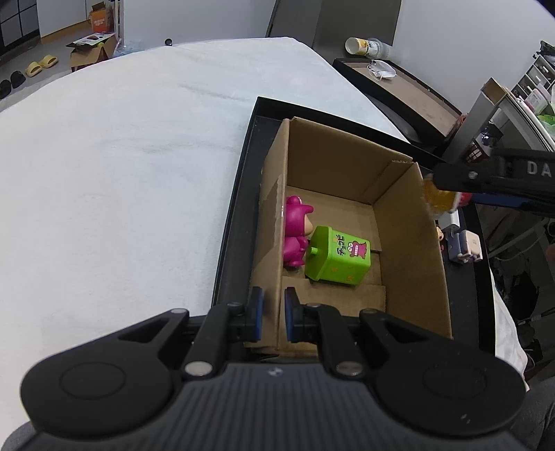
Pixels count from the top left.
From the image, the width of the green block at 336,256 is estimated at 6 cm.
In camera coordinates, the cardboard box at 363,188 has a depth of 28 cm.
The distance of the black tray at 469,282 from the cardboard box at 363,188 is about 24 cm.
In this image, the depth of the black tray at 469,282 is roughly 32 cm.
